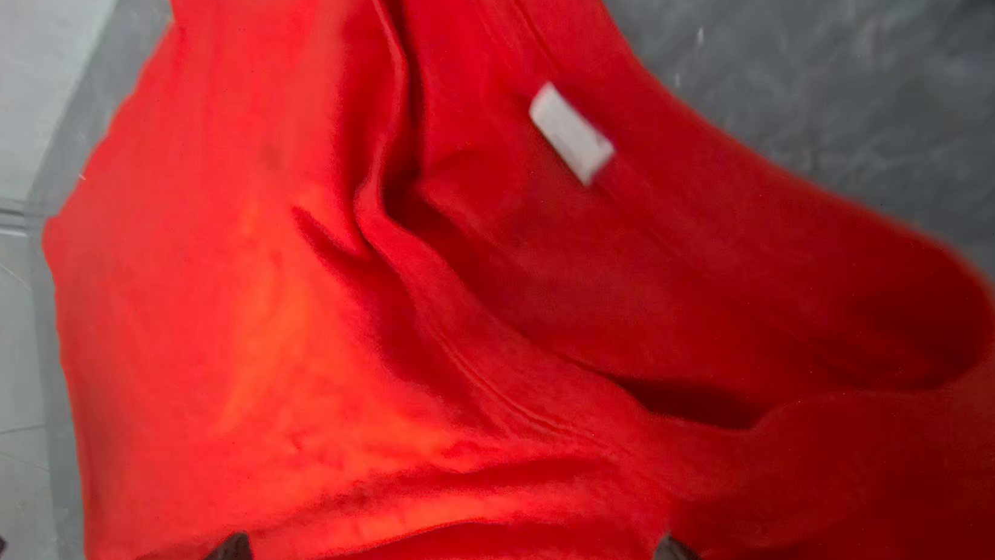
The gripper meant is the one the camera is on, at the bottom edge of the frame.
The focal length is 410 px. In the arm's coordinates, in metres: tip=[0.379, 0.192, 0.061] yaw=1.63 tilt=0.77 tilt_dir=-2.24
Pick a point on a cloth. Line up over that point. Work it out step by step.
Cloth: at (449, 367)
Going straight down, the gripper lands at: (531, 489)
Error right in the picture ≈ -0.028 m
Error up in the picture ≈ 0.036 m
Picture right, in the arm's axes = (cos(yaw), sin(yaw)) = (cos(1.63), sin(1.63)) = (-0.059, 0.998)
Picture up, in the arm's axes = (-sin(yaw), cos(yaw)) = (-0.998, -0.059)
Move = error right × picture right + error up × picture up = -0.028 × (-0.059, 0.998) + 0.036 × (-0.998, -0.059) = (-0.034, -0.030) m
Target = tip + move = (0.379, 0.192) + (-0.034, -0.030) = (0.345, 0.162) m
Distance to move = √((-0.034)² + (-0.030)²) = 0.045 m
Lined up before the move (within 0.02 m)? 0.045 ≥ 0.02, so no
